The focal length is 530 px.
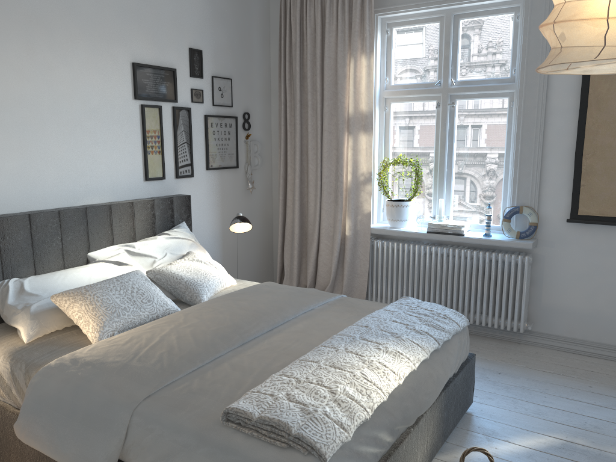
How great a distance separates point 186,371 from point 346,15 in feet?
9.70

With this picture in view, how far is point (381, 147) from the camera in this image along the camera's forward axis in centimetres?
427

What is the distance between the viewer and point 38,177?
2.98 meters

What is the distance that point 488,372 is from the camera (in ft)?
10.9

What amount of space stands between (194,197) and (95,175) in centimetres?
86

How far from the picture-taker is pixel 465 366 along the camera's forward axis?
105 inches

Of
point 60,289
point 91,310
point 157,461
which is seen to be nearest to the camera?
point 157,461

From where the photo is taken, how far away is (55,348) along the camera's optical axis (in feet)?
7.67

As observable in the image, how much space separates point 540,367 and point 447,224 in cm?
113

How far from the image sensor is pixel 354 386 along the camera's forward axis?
184 centimetres

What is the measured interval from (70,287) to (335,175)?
2183mm

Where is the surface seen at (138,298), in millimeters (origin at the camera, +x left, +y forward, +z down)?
(828, 2609, 283)

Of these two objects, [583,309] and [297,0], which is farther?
[297,0]

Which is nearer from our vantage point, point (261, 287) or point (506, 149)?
point (261, 287)

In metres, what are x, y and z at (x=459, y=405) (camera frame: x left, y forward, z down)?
(-0.74, 2.63, 0.81)

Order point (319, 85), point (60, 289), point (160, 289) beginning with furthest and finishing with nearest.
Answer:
point (319, 85) → point (160, 289) → point (60, 289)

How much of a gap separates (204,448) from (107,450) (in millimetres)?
399

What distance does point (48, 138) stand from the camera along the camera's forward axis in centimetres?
301

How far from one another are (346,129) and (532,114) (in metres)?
1.32

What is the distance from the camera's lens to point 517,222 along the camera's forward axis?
3713 millimetres

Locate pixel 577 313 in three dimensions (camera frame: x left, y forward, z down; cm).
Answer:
(-183, 361, 49)

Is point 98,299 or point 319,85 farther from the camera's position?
point 319,85

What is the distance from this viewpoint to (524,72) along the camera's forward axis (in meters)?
3.53
